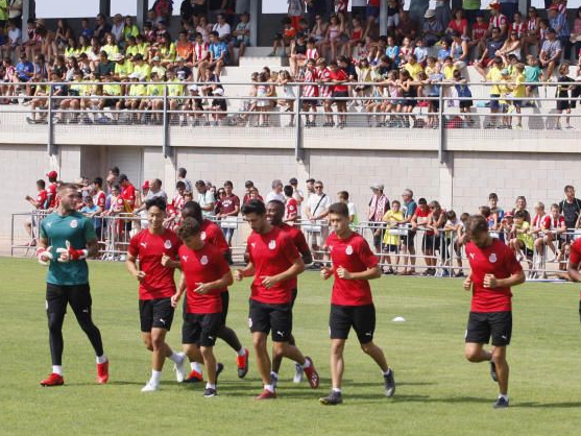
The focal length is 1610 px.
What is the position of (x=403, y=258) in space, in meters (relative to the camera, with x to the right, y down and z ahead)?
(2.18, 0.78, 31.14)

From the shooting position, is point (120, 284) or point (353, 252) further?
point (120, 284)

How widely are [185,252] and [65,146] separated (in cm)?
2498

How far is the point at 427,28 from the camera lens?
37306 millimetres

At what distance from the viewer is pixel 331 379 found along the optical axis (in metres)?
15.7

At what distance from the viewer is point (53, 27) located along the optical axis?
154 feet

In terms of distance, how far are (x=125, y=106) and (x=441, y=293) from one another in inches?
560

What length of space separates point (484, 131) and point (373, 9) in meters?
7.02

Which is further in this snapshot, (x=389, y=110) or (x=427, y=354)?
(x=389, y=110)

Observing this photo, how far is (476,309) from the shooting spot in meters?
14.0

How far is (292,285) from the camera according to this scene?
587 inches

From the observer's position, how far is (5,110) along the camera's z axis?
40.2 meters

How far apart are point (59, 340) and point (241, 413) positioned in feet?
8.09

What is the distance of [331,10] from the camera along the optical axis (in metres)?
43.2

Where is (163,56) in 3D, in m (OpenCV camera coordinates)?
(-3.10, -3.93, 39.36)

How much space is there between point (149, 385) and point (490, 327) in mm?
3301

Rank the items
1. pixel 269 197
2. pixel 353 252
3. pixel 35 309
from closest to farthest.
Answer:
pixel 353 252, pixel 35 309, pixel 269 197

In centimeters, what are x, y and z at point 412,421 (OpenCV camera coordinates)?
(100, 168, 1323)

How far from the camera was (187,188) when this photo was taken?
35.6 m

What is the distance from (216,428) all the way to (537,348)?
6885 millimetres

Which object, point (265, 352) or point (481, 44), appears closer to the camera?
point (265, 352)

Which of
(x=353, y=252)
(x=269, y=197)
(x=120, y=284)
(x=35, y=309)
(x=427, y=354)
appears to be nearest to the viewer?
(x=353, y=252)

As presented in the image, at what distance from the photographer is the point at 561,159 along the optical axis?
32223 mm
